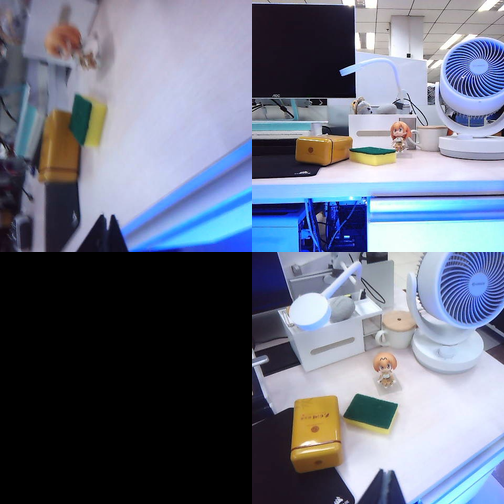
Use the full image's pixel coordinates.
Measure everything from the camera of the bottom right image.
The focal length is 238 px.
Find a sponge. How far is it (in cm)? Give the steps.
Pixel: (370, 413)
Endpoints: (348, 406), (393, 420)
Span in the image = √((393 - 348)² + (420 - 406)²) = 47 px
True span ≈ 10.6 cm
Distance from the camera = focal length · true span / span in the image = 238 · 10.6 / 47 = 53.7 cm
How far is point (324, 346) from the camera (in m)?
0.622
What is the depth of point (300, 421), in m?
0.458
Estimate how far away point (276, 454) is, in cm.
47.2
